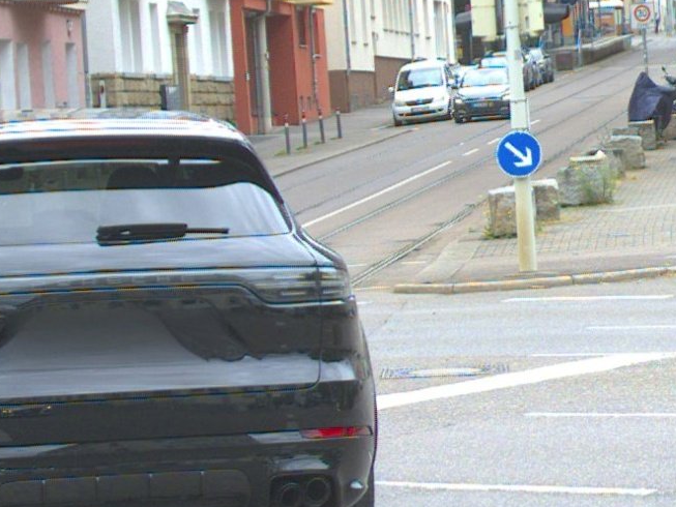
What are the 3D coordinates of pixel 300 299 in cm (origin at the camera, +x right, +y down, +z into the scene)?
(-12, 14, 1126)

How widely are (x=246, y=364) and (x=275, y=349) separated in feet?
0.40

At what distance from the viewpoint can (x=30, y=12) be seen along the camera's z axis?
69086mm

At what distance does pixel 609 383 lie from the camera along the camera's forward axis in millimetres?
20189

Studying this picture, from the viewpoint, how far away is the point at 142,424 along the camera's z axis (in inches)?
437

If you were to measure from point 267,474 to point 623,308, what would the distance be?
1594cm

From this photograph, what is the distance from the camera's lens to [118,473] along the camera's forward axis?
11175mm

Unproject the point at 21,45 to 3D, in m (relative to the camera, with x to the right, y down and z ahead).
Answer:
(-6.23, -4.09, 70.35)

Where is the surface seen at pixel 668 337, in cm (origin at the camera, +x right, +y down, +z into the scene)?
(221, 56, 2366)

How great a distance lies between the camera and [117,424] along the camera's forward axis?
11088 mm

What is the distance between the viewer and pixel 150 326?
1116cm

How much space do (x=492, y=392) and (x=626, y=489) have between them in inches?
184

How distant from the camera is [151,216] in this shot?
11.2 metres

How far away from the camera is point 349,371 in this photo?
1128 centimetres

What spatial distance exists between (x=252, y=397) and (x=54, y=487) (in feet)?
2.43

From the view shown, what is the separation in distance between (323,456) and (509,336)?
13284mm

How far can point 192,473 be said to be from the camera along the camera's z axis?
11160mm
